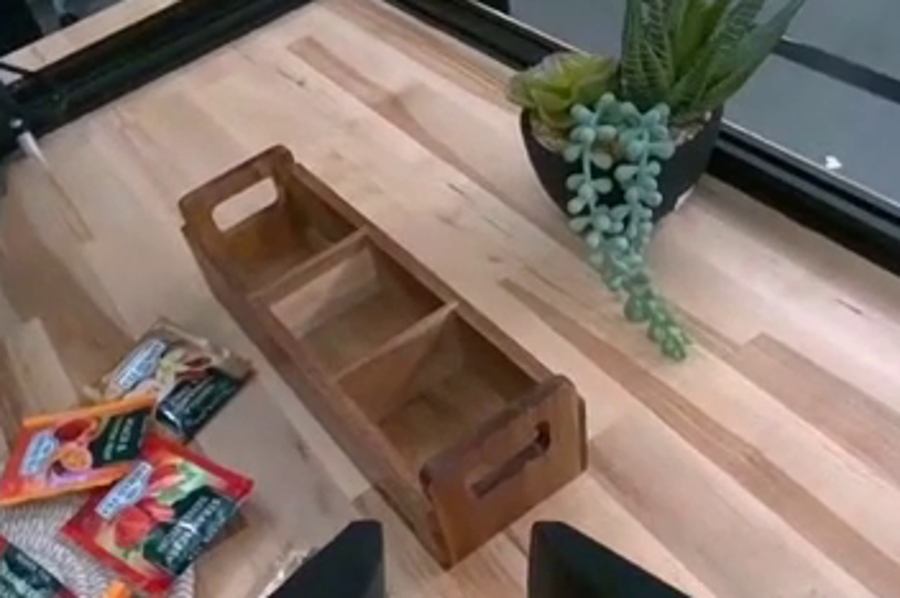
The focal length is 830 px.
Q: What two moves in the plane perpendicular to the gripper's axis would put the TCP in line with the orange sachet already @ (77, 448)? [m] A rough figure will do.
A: 0.17 metres to the left, 0.11 metres down
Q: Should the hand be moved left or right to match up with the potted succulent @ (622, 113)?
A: Right
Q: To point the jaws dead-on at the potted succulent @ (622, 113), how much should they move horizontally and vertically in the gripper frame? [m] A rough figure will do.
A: 0.10 metres to the right, 0.05 metres up
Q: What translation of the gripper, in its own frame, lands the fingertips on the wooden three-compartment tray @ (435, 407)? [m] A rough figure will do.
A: 0.01 metres to the right, 0.08 metres down, 0.27 metres forward
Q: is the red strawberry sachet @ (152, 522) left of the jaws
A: Yes
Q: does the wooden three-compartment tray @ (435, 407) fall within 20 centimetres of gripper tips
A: No
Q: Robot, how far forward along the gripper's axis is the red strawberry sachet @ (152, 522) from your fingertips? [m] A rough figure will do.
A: Roughly 0.24 metres
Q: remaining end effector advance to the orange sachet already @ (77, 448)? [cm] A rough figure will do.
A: Roughly 28 centimetres
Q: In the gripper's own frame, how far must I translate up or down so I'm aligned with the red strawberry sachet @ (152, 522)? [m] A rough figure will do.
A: 0.12 metres down
